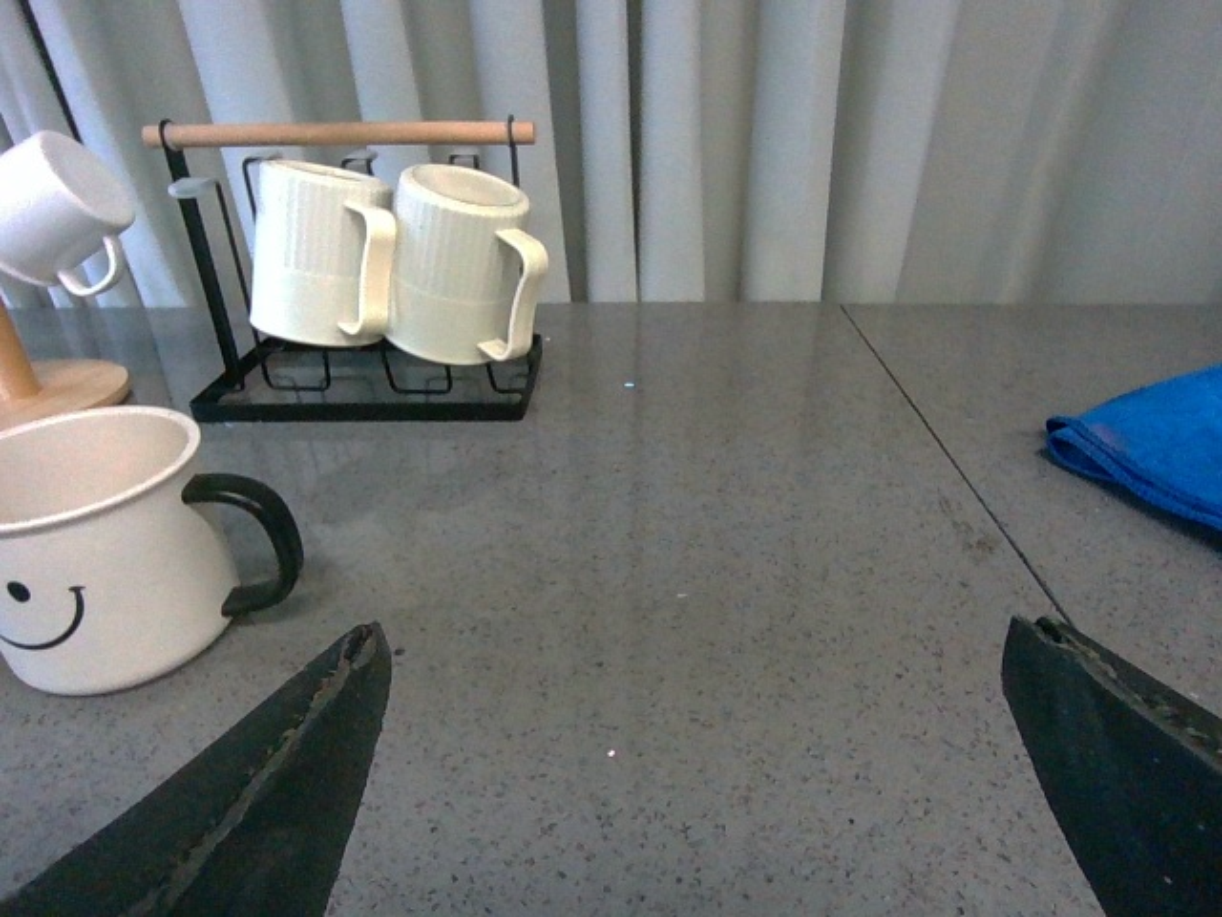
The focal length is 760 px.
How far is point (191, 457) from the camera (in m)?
0.29
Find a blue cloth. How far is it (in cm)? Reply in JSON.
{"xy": [1152, 440], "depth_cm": 42.4}
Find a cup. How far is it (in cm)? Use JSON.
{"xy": [121, 587], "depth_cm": 27.7}
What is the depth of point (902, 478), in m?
0.44
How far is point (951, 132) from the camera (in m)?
0.67
